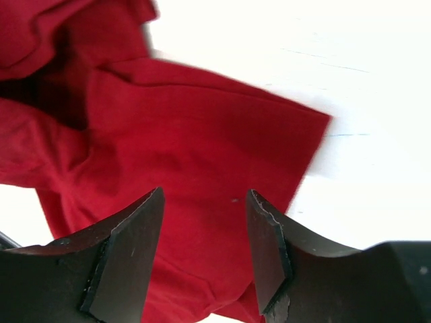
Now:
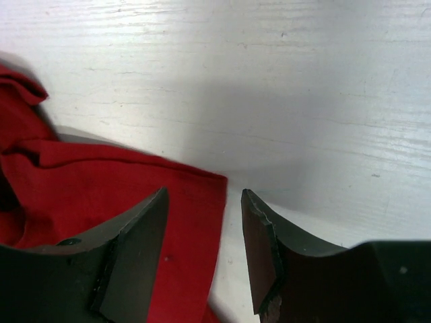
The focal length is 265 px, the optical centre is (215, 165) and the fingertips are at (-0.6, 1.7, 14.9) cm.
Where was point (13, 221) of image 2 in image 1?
[80, 141]
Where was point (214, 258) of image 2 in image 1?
[288, 201]
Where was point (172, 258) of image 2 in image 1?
[241, 199]
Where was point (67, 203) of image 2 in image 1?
[140, 132]
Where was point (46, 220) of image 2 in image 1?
[111, 148]
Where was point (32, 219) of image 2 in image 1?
[98, 144]
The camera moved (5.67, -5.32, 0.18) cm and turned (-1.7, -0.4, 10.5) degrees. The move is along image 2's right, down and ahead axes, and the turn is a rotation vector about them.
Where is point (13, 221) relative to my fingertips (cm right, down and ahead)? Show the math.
Same point in image 1: (80, 141)
Lens distortion: small
With the camera's turn undone = (80, 141) rotated by (1.7, 0.4, -10.5) degrees = (79, 158)
Shift in x = 79 - 13 = 66 px
Pixels from centre = 79 - 215 = -136 px
Depth = (focal length · move right - pixels from centre · move ahead) / shift = (265 · 5.67 - (-136) · 0.18) / 66 = (1502.55 - (-24.48)) / 66 = 1527.03 / 66 = 23.1 cm
Right of the camera ≈ -18.0 cm
Down from the camera ≈ 4.9 cm
Offset = (right, down, depth) - fingertips = (-18.0, 4.9, 23.1) - (-0.6, 1.7, 14.9) = (-17.4, 3.2, 8.2) cm
Would closing now pinch that exact spot? no
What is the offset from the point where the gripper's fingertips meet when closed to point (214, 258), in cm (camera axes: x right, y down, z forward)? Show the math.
Same point in image 1: (288, 201)
Lens distortion: small
With the camera's turn undone = (288, 201) rotated by (1.7, 0.4, -10.5) degrees = (294, 179)
Shift in x = 294 - 214 = 80 px
Pixels from centre = 294 - 215 = 79 px
Depth = (focal length · move right - pixels from centre · move ahead) / shift = (265 · 5.67 - 79 · 0.18) / 80 = (1502.55 - 14.22) / 80 = 1488.33 / 80 = 18.6 cm
Right of the camera = (x - centre x) · depth / focal length = (214 - 215) · 18.6 / 265 = -0.1 cm
Down from the camera = (y - centre y) · depth / focal length = (258 - 165) · 18.6 / 265 = 6.5 cm
Offset = (right, down, depth) - fingertips = (-0.1, 6.5, 18.6) - (-0.6, 1.7, 14.9) = (0.5, 4.8, 3.7) cm
Would closing now pinch that exact spot? no
